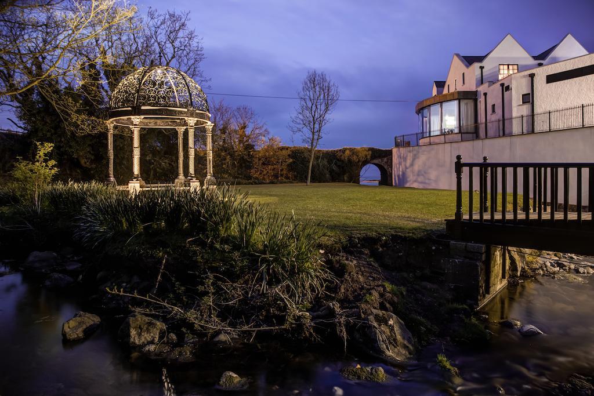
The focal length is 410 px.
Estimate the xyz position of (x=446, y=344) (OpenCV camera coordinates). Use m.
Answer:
(2.04, 2.00, 5.61)

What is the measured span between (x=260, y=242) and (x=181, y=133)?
413 inches

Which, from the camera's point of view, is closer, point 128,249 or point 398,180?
point 128,249

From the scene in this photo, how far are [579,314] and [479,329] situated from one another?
2.23 meters

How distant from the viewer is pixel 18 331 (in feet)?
20.5

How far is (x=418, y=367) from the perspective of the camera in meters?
5.01

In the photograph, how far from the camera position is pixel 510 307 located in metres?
7.02

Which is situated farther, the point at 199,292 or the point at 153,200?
the point at 153,200

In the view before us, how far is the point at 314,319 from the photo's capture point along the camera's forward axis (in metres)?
5.72

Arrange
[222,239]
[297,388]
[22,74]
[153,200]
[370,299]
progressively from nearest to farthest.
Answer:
[297,388] → [370,299] → [222,239] → [153,200] → [22,74]

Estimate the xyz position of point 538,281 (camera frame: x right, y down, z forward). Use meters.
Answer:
(4.97, 1.72, 8.45)

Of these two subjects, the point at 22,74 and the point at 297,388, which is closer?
the point at 297,388

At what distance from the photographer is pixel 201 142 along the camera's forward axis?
93.8 feet

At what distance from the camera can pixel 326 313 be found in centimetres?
576

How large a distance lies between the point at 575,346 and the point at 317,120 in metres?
28.7

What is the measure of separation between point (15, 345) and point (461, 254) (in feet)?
22.6

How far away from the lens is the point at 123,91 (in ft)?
43.9

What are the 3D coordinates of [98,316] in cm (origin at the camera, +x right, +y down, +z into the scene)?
(-318, 190, 659)

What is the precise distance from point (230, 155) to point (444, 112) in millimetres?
17410

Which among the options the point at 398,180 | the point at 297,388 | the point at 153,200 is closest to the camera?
the point at 297,388

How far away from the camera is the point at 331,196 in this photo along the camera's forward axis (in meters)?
18.6

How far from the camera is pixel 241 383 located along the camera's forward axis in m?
4.69

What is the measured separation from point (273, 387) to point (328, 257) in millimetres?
2848
